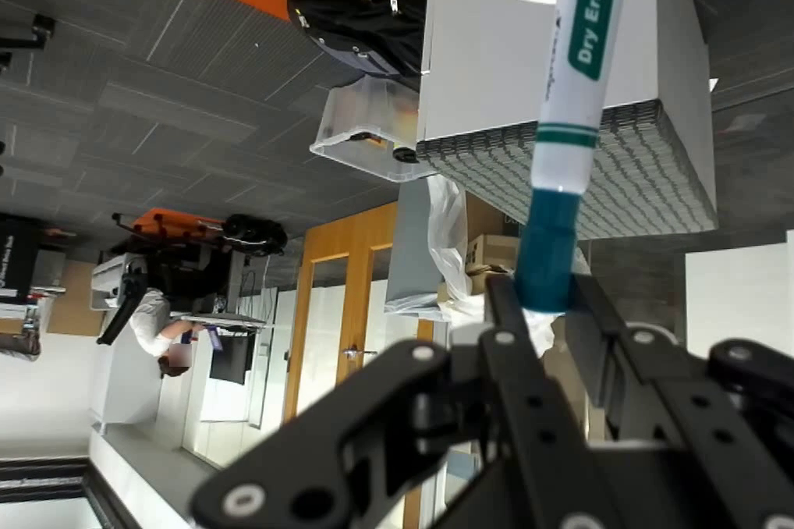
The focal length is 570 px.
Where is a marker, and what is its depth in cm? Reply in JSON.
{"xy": [567, 146], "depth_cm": 15.5}
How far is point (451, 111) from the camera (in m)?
1.14
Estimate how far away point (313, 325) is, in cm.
504.2
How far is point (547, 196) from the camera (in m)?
0.16
